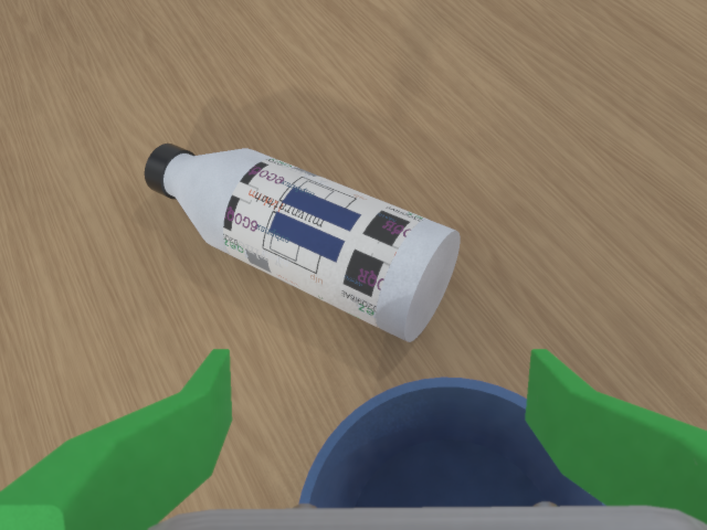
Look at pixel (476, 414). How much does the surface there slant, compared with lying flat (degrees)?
89
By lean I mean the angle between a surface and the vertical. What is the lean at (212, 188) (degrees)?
67
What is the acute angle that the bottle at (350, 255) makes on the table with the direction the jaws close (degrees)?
31
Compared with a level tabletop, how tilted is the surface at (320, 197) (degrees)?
14
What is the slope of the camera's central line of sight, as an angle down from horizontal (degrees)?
60
